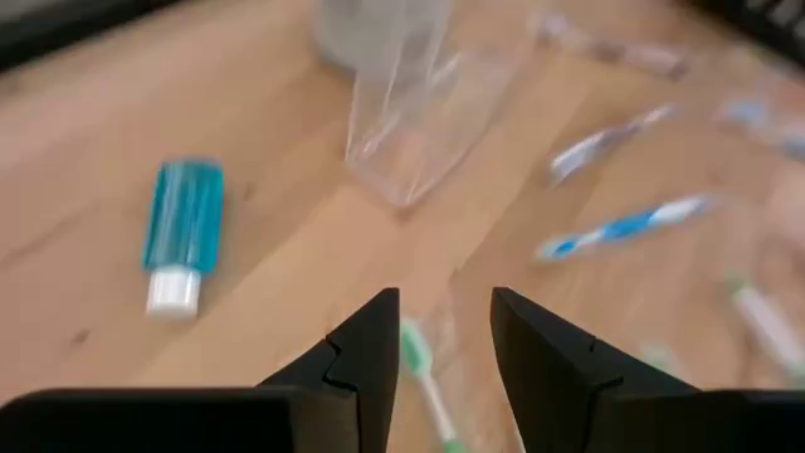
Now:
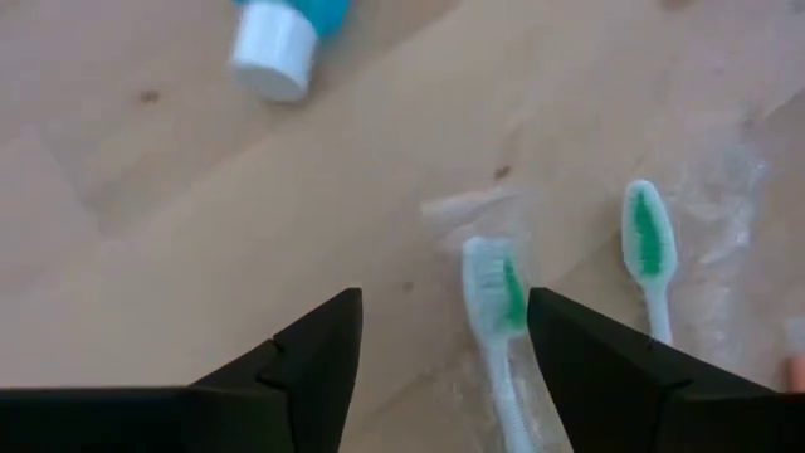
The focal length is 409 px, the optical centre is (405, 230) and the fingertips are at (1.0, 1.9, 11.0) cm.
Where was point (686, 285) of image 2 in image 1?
[440, 369]
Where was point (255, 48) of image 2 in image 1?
[163, 295]
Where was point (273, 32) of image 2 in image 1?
[173, 282]
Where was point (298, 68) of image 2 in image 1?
[191, 299]
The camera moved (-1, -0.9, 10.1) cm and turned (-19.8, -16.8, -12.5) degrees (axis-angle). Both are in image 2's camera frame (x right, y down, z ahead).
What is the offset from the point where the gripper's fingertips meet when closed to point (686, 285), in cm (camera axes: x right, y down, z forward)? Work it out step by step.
Same point in image 1: (440, 369)
Lens distortion: small
Without the rotation = (440, 369) rotated by (19.8, 16.8, 12.5) degrees = (545, 244)
Disparity in x = 545 - 686 = -141 px
Pixels from centre = 545 - 405 = 140 px
Depth = (focal length * move right - pixels from centre * move ahead) / disparity = (409 * (-1) - 140 * 10.1) / (-141) = (-409 - 1414) / (-141) = -1823 / (-141) = 12.9 cm
Right of the camera = (x - centre x) * depth / focal length = (686 - 405) * 12.9 / 409 = 8.9 cm
Down from the camera = (y - centre y) * depth / focal length = (285 - 230) * 12.9 / 409 = 1.7 cm
From the fingertips = (right, down, depth) - fingertips = (8.9, 1.7, 12.9) - (1.0, 1.9, 11.0) = (7.9, -0.2, 1.9) cm
Is that point where the fingertips would close? no
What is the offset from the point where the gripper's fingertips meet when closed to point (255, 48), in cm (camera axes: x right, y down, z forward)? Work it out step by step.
Same point in image 1: (163, 295)
Lens distortion: small
Without the rotation = (163, 295) rotated by (19.8, 16.8, 12.5) degrees = (308, 116)
Disparity in y = 116 - 48 = 68 px
Pixels from centre = 116 - 230 = -114 px
Depth = (focal length * move down - pixels from centre * move ahead) / disparity = (409 * (-0.9) - (-114) * 10.1) / 68 = (-368.1 - (-1151.4)) / 68 = 783.3 / 68 = 11.5 cm
Right of the camera = (x - centre x) * depth / focal length = (255 - 405) * 11.5 / 409 = -4.2 cm
Down from the camera = (y - centre y) * depth / focal length = (48 - 230) * 11.5 / 409 = -5.1 cm
From the fingertips = (right, down, depth) - fingertips = (-4.2, -5.1, 11.5) - (1.0, 1.9, 11.0) = (-5.2, -7.0, 0.5) cm
Is that point where the fingertips would close? no
